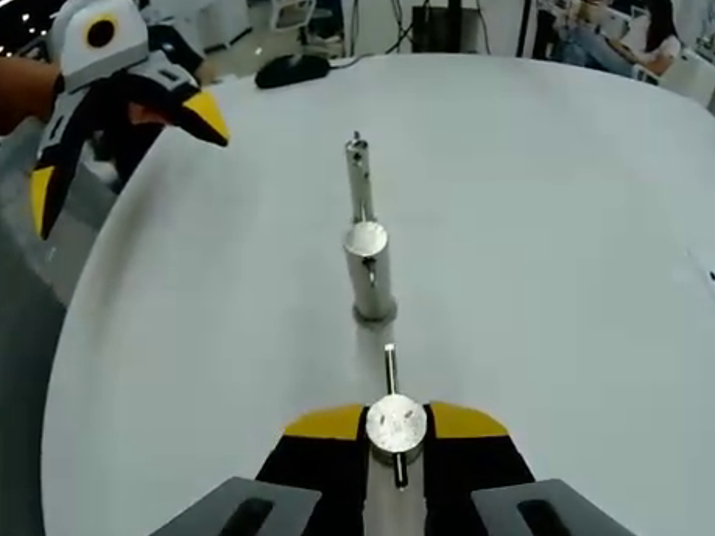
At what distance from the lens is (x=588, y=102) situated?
13.64 inches

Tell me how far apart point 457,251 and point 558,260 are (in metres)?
0.073

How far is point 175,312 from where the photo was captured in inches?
7.97

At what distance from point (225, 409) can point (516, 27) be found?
2142 millimetres

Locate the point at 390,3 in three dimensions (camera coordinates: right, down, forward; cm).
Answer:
(14.6, -147.3, 140.7)

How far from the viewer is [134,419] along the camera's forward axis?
15.7cm

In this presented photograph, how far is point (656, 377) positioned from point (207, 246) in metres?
0.328

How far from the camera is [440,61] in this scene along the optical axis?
1.415 ft

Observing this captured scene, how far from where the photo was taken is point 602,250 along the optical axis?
197 mm

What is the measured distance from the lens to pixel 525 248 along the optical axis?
205 mm

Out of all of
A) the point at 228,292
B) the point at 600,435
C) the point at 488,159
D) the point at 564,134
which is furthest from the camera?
the point at 564,134

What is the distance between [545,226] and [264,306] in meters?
0.205

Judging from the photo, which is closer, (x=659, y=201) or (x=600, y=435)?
(x=600, y=435)

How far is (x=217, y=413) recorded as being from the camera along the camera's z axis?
16.0 cm

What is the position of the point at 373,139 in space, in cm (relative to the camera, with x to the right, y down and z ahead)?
(1.3, -12.2, 29.8)

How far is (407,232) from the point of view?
22.4cm

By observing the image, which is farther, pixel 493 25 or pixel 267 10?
pixel 267 10

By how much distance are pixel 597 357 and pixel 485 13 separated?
2021mm

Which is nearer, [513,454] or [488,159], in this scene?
[513,454]

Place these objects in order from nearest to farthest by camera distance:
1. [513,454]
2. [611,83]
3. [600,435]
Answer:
[513,454] → [600,435] → [611,83]

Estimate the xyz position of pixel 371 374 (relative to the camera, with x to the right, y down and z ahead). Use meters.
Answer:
(0.007, 0.056, 0.167)

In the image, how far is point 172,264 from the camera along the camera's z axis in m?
0.229

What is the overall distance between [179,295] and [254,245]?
66 mm
